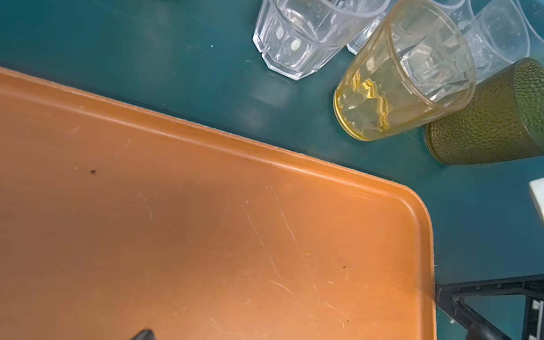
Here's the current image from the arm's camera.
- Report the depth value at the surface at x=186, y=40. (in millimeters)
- Approximately 237 mm.
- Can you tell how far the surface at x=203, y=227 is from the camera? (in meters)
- Maybe 0.204 m.
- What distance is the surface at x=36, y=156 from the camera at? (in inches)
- Depth: 7.4 in.
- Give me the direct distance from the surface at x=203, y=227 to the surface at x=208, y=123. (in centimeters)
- Approximately 6.9 cm.
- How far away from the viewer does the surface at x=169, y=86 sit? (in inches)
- It's 8.8 in away.
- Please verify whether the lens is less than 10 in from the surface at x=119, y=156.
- Yes
